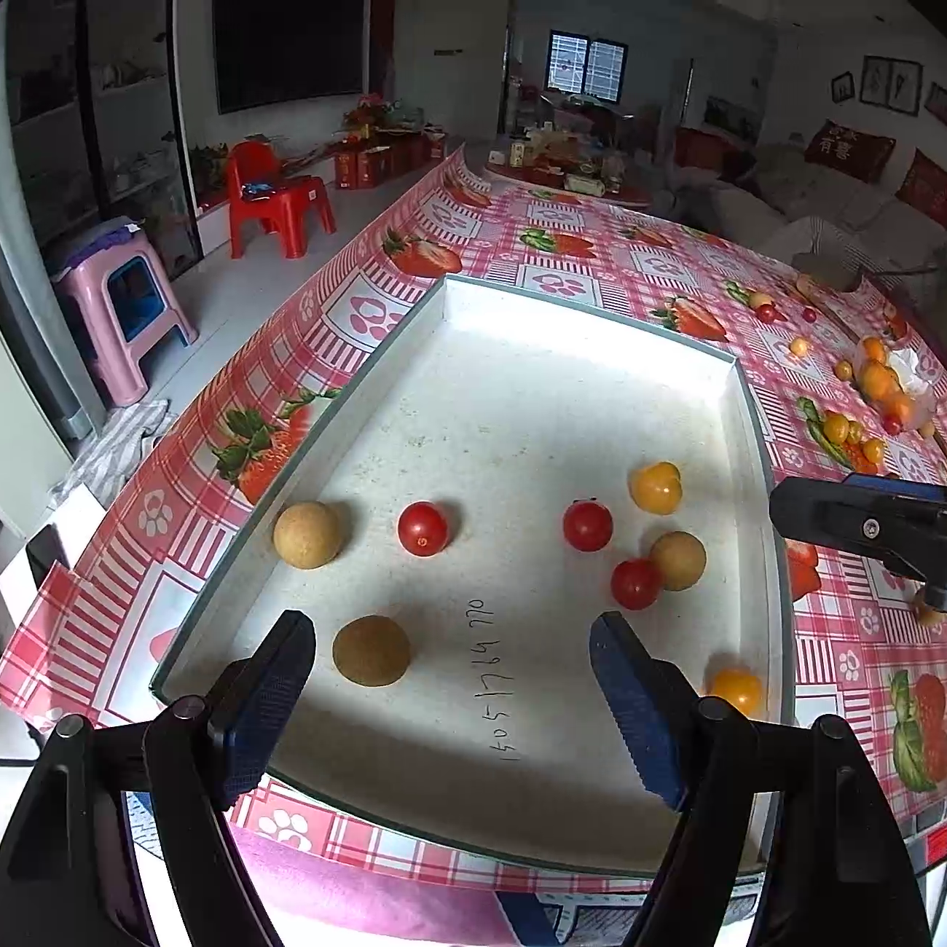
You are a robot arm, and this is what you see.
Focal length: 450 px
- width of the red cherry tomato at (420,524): 1.9 centimeters
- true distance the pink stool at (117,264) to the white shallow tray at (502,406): 123.6 centimeters
